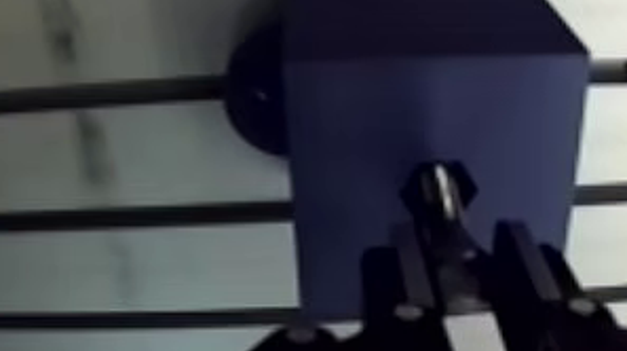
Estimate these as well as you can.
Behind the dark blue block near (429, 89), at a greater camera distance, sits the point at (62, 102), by three inches.
